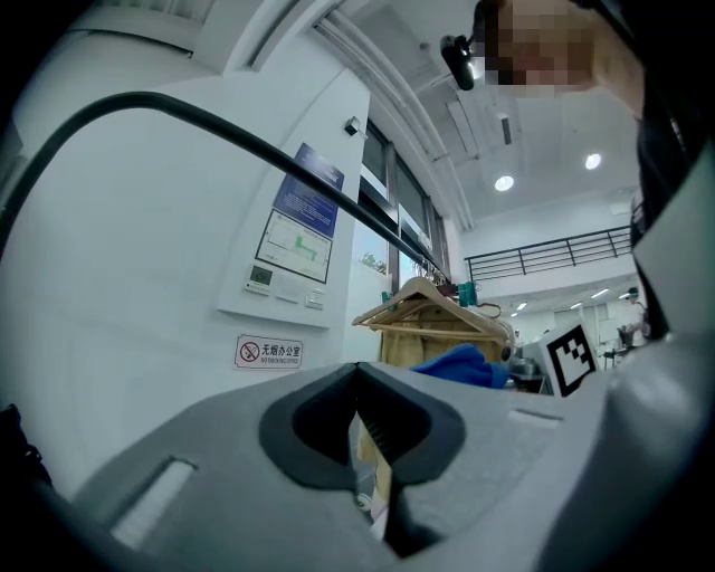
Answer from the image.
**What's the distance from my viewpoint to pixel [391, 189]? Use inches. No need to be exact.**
83 in

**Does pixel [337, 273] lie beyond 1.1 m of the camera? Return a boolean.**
false

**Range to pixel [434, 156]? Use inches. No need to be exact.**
114 in

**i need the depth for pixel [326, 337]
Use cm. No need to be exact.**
69 cm

